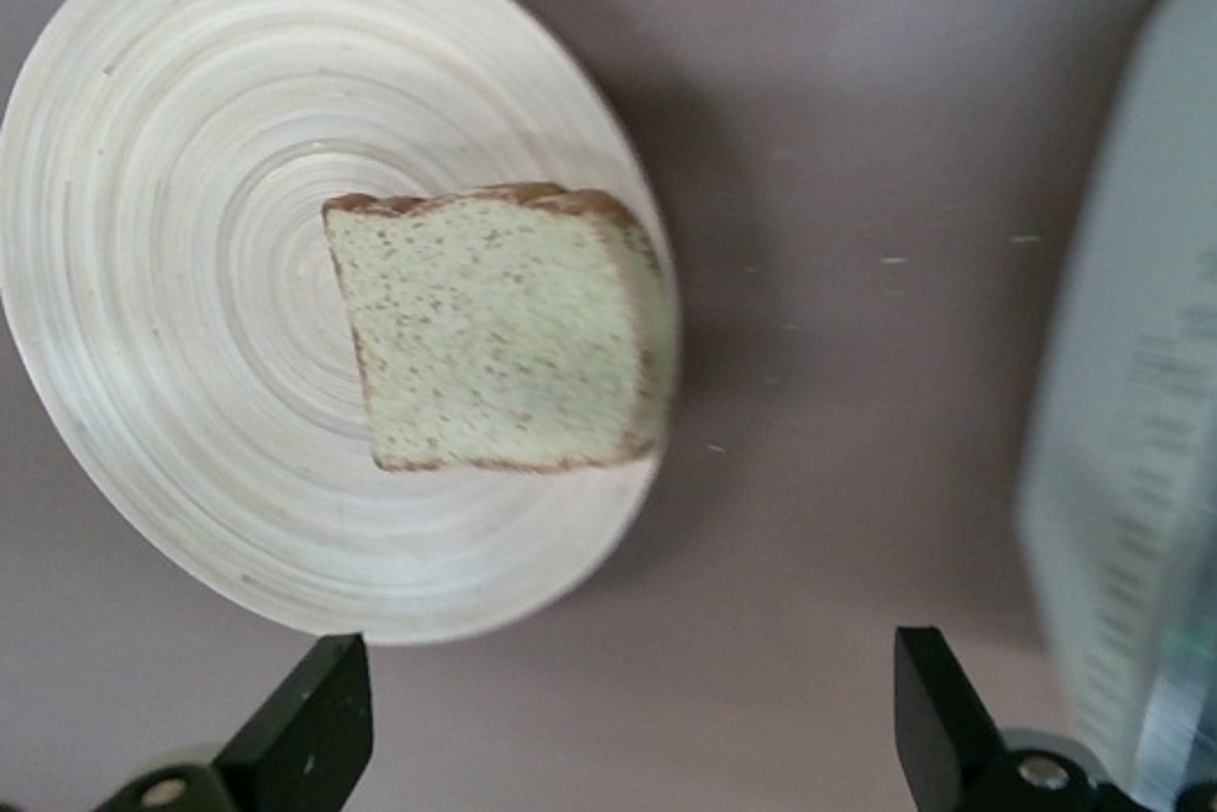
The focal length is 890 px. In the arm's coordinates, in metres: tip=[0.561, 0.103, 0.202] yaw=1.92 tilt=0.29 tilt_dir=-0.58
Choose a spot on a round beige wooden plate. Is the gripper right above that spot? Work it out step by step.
Round beige wooden plate: pixel (254, 65)
Going straight down, the gripper lands at: (778, 325)
Error right in the image ~ -0.206 m
Error up in the image ~ 0.103 m
Image right, in the arm's axes = (cos(yaw), sin(yaw)) = (cos(1.92), sin(1.92)) = (-0.342, 0.940)
Image up, in the arm's axes = (-sin(yaw), cos(yaw)) = (-0.940, -0.342)
Move = error right * image right + error up * image up = -0.206 * (-0.342, 0.940) + 0.103 * (-0.940, -0.342) = (-0.026, -0.229) m
Target = tip + move = (0.561, 0.103) + (-0.026, -0.229) = (0.535, -0.126) m
Length of the move = sqrt((-0.026)**2 + (-0.229)**2) = 0.230 m
Lined up (within 0.02 m)? 0.230 >= 0.02, so no
